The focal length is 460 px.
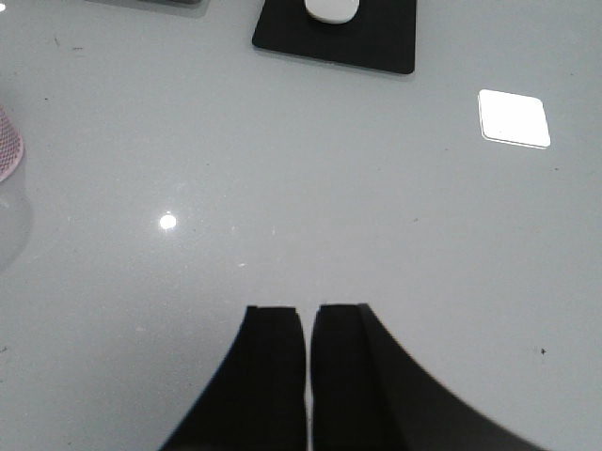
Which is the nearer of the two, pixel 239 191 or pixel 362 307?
pixel 362 307

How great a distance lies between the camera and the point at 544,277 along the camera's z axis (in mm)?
346

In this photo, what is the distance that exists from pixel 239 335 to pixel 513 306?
287 mm

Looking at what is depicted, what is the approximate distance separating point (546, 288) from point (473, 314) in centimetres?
6.4

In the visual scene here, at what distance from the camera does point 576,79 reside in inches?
18.92

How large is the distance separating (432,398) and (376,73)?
419 millimetres

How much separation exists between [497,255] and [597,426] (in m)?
0.125

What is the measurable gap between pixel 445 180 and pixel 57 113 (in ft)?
1.076

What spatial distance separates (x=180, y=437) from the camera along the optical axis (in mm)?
69

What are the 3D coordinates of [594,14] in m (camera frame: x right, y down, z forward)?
(0.353, -0.239, 0.554)

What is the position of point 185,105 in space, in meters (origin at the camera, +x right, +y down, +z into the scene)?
(-0.099, -0.096, 0.408)

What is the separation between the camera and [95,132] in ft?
1.251

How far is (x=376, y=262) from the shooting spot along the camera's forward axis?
34.0 cm

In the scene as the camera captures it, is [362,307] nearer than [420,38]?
Yes

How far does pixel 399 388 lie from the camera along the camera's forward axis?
3.12 inches

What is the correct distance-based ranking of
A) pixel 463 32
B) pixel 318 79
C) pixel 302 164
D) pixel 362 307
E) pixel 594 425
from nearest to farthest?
pixel 362 307 < pixel 594 425 < pixel 302 164 < pixel 318 79 < pixel 463 32

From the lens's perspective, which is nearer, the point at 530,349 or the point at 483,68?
the point at 530,349

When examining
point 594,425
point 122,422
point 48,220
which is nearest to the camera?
point 122,422

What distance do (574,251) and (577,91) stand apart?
19.8 centimetres

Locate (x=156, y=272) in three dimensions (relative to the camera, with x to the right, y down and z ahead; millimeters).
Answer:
(-97, 40, 318)

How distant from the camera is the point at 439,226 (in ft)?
1.189

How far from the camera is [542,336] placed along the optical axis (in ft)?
1.051

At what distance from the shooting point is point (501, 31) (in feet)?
1.692
